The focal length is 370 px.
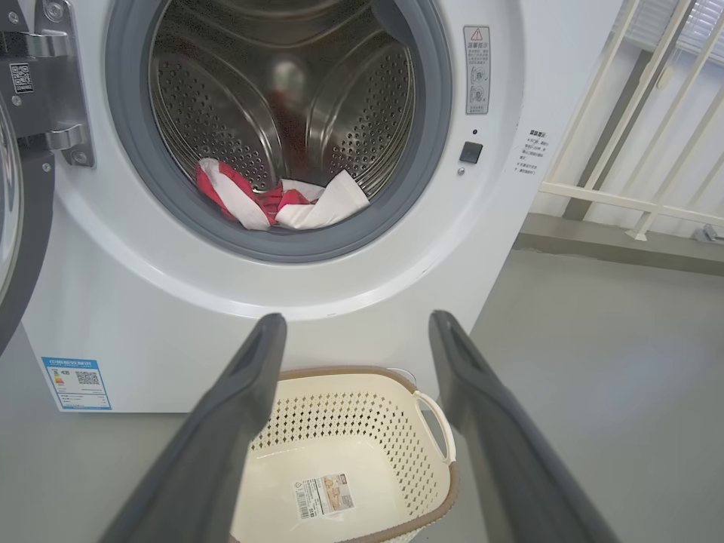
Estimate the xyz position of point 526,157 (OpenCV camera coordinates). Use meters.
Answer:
(0.185, -0.127, 0.419)

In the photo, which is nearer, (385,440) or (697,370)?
(385,440)

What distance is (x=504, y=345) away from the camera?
3.014ft

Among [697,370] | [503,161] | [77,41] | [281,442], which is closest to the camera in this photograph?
[77,41]

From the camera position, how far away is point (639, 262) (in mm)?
1565

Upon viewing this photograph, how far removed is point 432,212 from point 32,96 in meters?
0.395

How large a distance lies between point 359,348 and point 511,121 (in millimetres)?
349

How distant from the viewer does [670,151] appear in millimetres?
1451

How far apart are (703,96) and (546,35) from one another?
60.00 inches

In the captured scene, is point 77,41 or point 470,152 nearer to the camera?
point 77,41

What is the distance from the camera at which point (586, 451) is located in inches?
26.83

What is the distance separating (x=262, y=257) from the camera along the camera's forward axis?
45.0 centimetres

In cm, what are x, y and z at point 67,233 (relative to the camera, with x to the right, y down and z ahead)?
(-30.9, -4.0, 37.5)

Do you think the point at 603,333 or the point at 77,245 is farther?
the point at 603,333

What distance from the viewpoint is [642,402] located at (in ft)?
2.738

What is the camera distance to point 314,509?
492mm

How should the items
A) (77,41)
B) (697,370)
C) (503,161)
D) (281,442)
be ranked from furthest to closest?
(697,370) → (281,442) → (503,161) → (77,41)

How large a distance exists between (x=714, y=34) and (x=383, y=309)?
1.583 meters

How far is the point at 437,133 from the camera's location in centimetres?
40.4

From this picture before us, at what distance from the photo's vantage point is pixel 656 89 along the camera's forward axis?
1.319m

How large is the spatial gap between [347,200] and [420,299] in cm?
16.5

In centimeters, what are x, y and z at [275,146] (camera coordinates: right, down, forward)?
(-16.7, -24.2, 72.2)

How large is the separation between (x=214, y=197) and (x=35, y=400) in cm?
45.3
